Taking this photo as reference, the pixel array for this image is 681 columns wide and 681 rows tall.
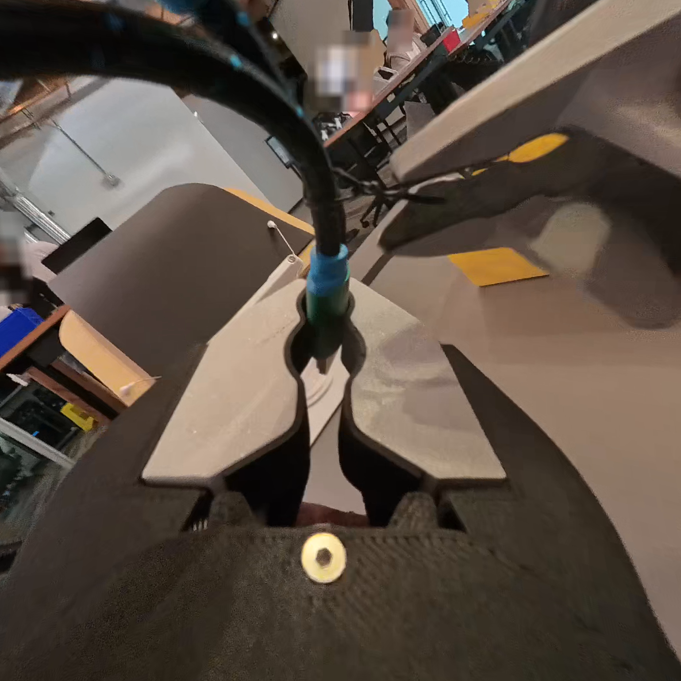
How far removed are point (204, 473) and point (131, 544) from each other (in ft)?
0.046

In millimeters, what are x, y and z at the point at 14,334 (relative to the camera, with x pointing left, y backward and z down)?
(1308, -1373, -30)

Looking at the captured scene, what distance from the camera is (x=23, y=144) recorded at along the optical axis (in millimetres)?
3457

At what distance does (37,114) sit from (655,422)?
510.8 cm

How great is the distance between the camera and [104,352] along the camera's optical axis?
17.56 inches

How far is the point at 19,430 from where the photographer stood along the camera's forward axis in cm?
327.9

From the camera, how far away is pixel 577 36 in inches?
2.55

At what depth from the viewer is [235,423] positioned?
0.241 feet

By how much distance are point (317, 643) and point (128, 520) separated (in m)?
0.035

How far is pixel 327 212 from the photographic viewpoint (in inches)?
3.20

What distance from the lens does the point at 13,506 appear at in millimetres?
4647

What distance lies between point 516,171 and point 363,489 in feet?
0.319

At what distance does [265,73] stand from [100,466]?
7.5 cm

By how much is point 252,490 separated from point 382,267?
0.687m

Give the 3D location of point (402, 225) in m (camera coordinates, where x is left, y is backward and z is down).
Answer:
(-0.015, -0.089, -0.030)

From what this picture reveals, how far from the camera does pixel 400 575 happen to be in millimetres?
50

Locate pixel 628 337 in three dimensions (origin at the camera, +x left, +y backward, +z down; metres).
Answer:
(-0.232, -0.301, -0.005)

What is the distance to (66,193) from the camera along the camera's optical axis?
12.121ft

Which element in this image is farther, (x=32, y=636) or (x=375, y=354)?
(x=375, y=354)
